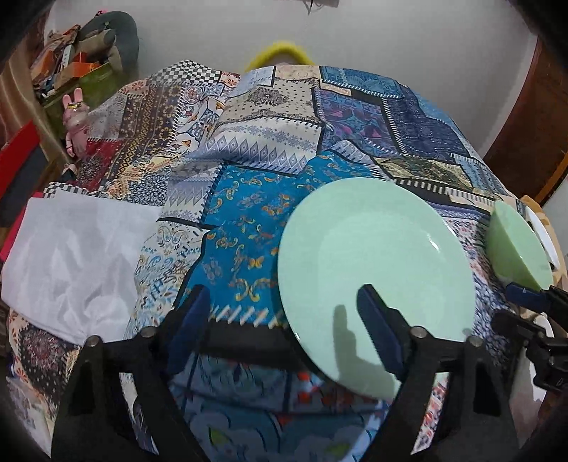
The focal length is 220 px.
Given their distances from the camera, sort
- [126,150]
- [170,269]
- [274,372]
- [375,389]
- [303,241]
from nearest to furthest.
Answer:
[375,389]
[274,372]
[303,241]
[170,269]
[126,150]

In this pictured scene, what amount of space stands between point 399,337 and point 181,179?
333mm

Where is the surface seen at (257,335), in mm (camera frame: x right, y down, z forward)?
(-18, 70, 132)

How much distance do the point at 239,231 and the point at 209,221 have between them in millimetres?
77

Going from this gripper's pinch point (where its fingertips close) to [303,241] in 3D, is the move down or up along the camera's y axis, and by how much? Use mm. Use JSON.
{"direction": "up", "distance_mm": 27}

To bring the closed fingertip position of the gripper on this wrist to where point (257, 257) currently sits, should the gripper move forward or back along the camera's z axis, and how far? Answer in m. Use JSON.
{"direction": "forward", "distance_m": 0.043}

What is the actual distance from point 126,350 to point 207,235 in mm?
197

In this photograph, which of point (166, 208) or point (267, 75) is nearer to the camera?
point (166, 208)

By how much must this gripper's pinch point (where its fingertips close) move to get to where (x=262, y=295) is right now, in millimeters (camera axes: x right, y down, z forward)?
(-16, 12, 20)

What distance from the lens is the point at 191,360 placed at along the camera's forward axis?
0.407 feet

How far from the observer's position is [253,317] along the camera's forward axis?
0.141 m

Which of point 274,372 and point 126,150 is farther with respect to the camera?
point 126,150

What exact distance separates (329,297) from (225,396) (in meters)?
0.096

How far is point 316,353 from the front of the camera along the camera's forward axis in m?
0.107

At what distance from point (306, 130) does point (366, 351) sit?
333 mm

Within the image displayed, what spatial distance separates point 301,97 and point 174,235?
0.421m

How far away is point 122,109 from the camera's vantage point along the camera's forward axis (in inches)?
16.64

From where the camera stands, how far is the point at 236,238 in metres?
0.218

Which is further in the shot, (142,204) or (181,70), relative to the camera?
(181,70)

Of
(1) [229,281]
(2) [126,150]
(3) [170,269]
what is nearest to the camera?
(1) [229,281]

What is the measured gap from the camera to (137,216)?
284 mm

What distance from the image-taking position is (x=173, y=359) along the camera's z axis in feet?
0.202

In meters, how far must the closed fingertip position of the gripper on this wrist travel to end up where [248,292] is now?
0.038

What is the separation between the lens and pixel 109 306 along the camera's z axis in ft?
0.779

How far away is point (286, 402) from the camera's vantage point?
0.335ft

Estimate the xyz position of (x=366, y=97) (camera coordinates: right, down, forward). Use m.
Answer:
(0.222, -0.359, 0.487)

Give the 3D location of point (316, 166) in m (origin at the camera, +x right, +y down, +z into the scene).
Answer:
(0.040, -0.080, 0.266)
